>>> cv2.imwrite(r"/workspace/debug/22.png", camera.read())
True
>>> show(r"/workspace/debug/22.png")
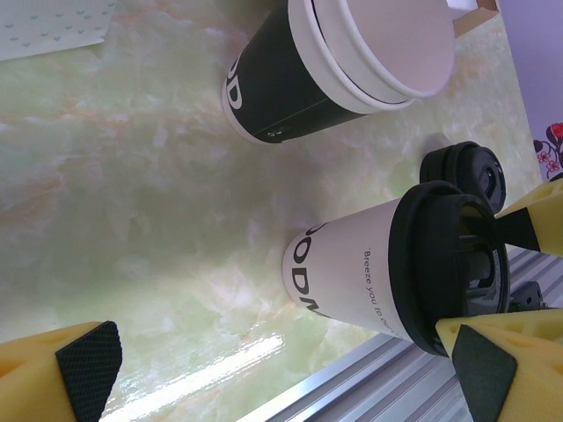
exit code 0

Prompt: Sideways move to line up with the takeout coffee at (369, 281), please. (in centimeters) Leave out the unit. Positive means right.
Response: 4.1

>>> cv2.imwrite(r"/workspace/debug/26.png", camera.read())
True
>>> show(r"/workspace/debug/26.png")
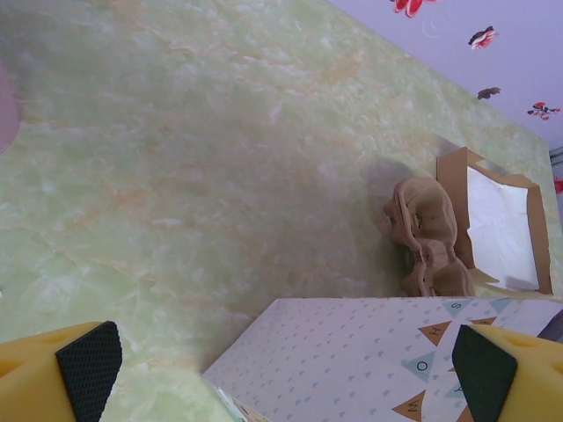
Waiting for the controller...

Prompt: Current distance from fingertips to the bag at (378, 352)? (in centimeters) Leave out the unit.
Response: 12.8

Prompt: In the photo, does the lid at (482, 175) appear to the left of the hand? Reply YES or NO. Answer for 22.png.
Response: NO

